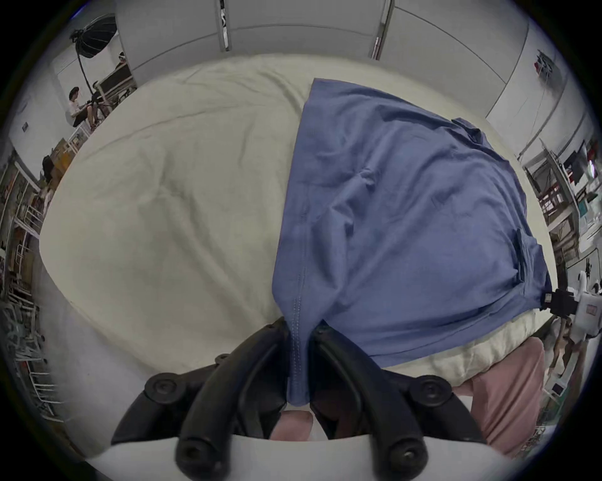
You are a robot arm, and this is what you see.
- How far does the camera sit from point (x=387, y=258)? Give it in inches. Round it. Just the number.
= 6
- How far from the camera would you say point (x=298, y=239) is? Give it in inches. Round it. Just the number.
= 6
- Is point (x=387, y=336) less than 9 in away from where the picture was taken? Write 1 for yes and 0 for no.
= 1
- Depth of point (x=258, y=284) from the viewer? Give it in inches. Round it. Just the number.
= 6
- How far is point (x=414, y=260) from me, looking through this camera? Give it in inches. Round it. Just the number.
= 6
